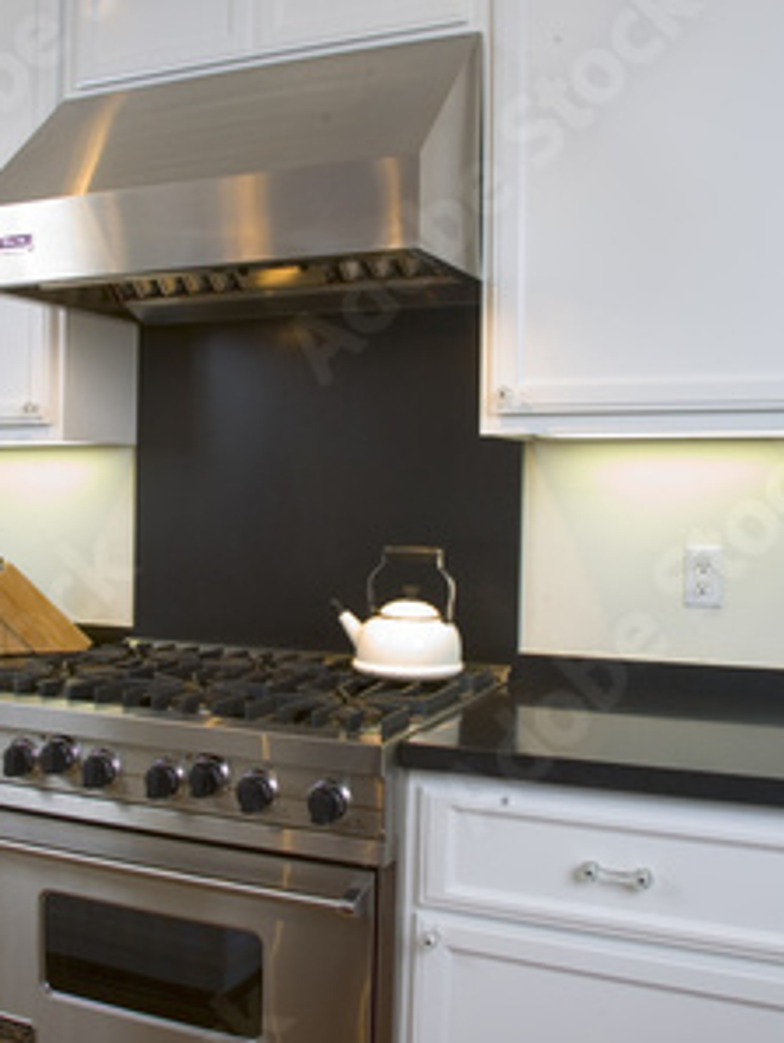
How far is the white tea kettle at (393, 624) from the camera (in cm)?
210.7
